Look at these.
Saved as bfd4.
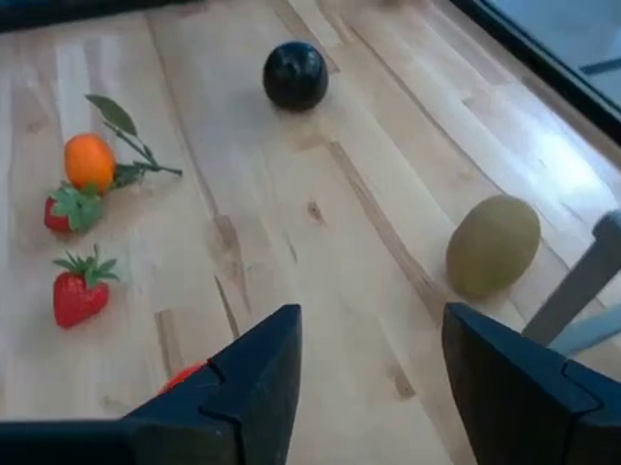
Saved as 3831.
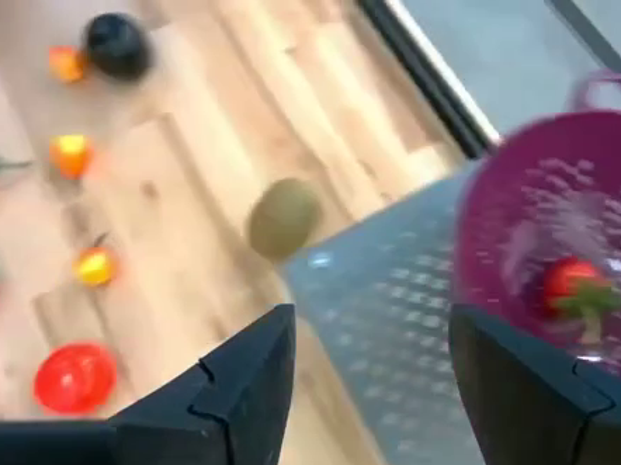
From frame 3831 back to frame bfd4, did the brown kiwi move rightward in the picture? Yes
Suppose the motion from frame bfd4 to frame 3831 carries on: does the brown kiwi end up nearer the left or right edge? Left
